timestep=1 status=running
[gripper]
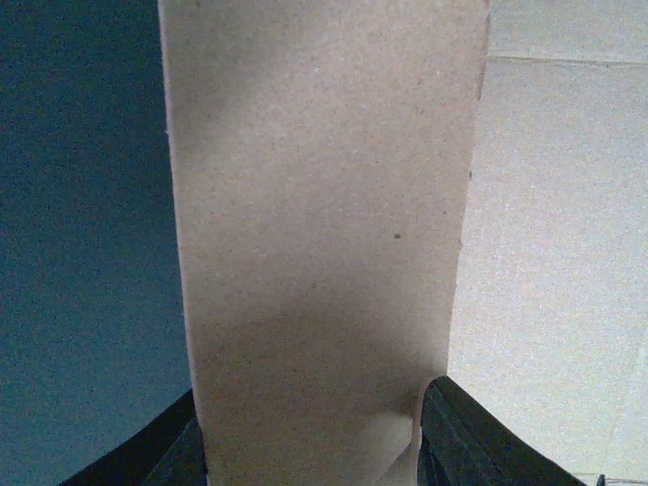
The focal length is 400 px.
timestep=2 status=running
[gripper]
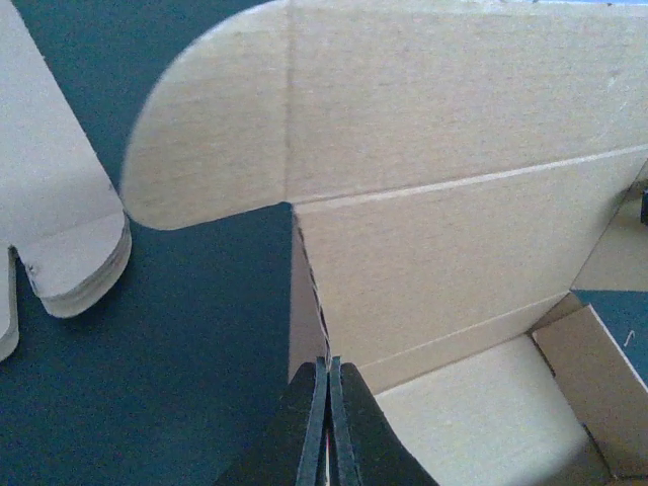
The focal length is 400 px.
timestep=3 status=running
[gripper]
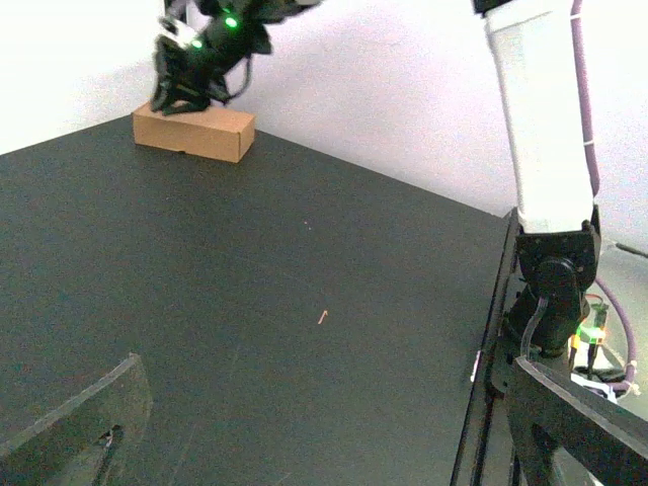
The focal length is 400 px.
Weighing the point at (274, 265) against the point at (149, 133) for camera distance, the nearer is the point at (274, 265).
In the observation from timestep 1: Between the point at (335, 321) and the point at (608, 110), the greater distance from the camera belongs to the point at (608, 110).
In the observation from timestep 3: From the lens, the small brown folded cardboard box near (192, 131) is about 64.8 centimeters away.
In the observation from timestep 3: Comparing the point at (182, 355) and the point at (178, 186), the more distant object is the point at (178, 186).
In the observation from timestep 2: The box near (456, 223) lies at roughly 14.4 centimeters from the camera.
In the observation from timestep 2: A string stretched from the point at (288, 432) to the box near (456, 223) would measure 10.6 centimeters.
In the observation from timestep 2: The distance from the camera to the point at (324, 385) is 7.9 centimeters.
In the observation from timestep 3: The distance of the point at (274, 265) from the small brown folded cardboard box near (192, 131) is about 30.8 centimeters.
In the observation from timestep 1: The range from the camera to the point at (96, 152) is 13.9 centimeters.
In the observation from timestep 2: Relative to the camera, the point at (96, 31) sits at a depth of 35.8 centimeters.
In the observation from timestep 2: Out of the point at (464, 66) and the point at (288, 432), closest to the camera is the point at (288, 432).
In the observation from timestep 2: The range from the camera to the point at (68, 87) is 30.7 centimeters.
